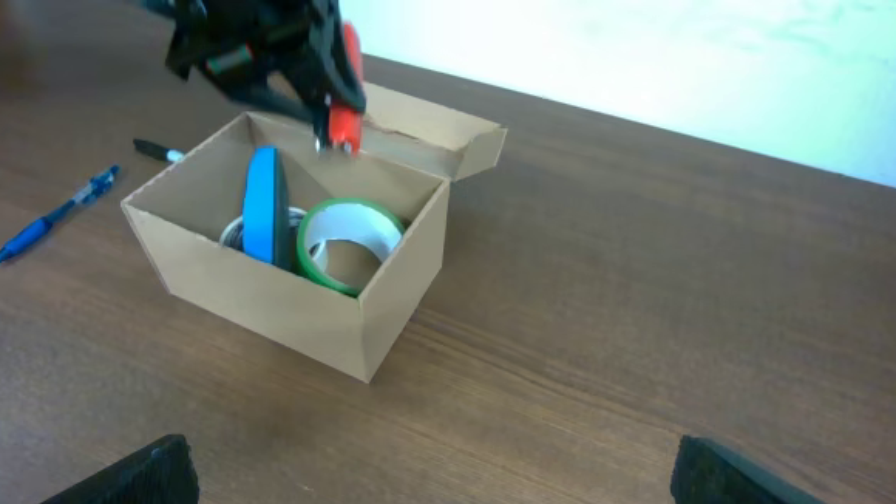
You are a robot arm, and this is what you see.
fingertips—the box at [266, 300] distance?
Around 28.6cm
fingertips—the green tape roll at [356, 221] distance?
Around 34.0cm
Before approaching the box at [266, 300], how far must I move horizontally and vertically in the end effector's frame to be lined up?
Left by 12.3cm / down by 9.1cm
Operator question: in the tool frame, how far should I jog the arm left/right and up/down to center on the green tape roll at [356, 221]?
Left by 7.1cm / down by 6.1cm
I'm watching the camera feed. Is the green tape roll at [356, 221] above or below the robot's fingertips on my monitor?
Above
